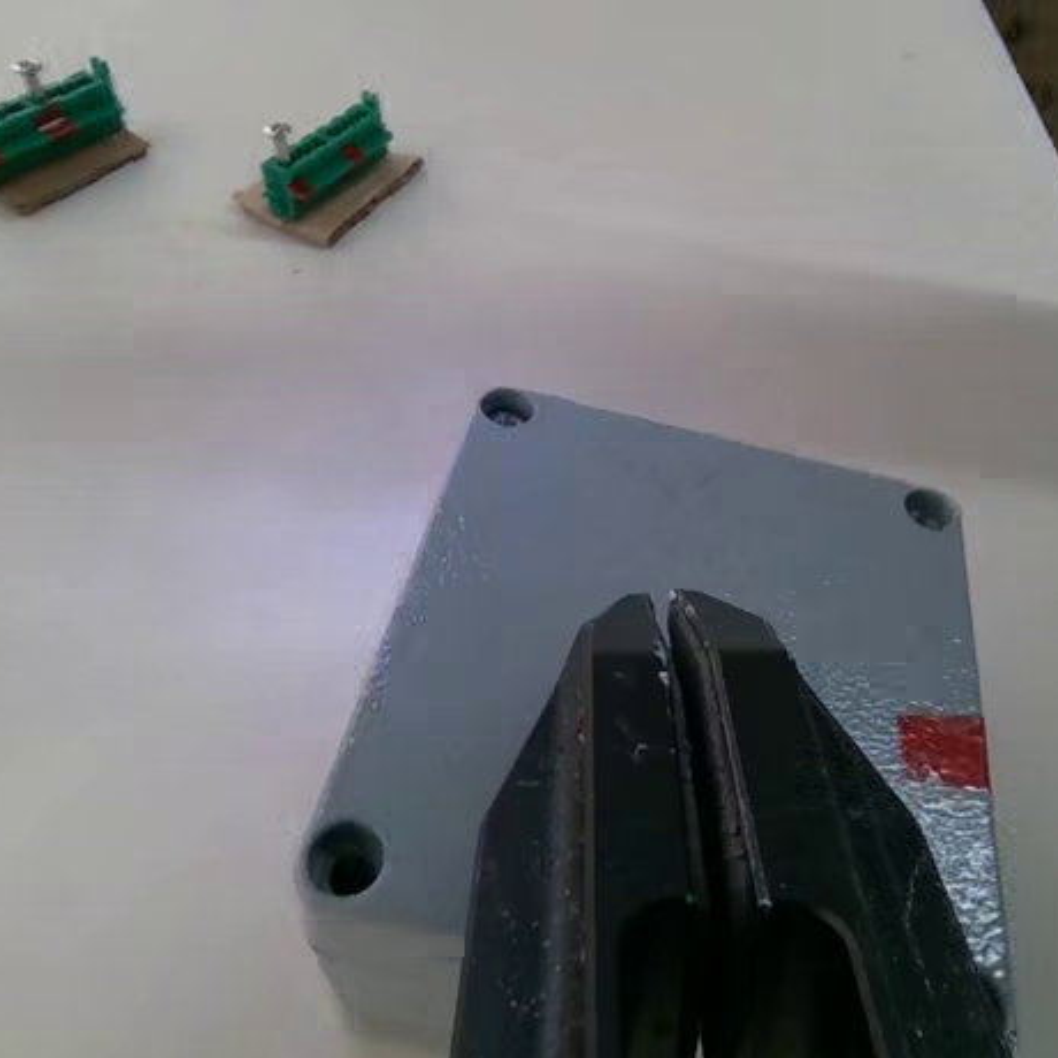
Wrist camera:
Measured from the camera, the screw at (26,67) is 228mm away.
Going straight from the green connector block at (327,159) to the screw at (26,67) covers 80mm.
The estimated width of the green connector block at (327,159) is 16mm.
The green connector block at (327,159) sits 235mm from the camera.
